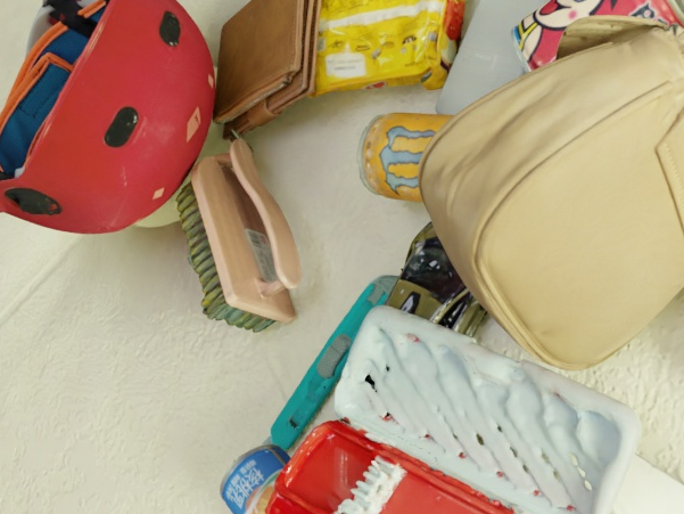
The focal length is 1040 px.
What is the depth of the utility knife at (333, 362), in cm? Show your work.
Edge pixels: (389, 275), (277, 446)
Actual size parallel to the image plane ≈ 14.1 cm
Apparent size = √((389 - 277)² + (446 - 275)²) = 204 px
Distance from the camera = focal length · actual size / apparent size = 1040 · 14.1 / 204 = 71.9 cm
